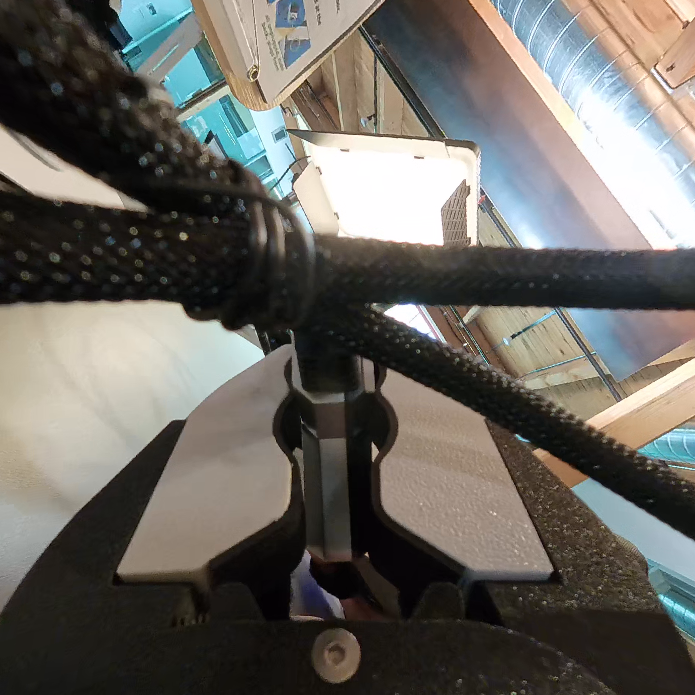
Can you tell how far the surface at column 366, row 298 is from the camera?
Approx. 0.066 meters
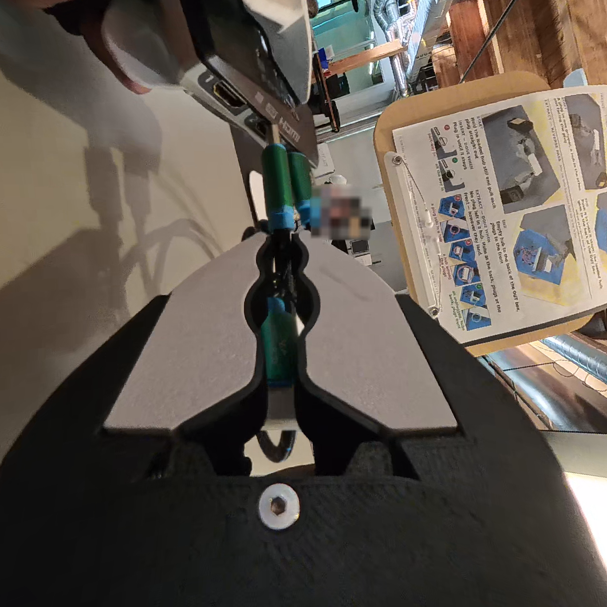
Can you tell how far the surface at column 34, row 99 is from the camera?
Approx. 0.118 meters
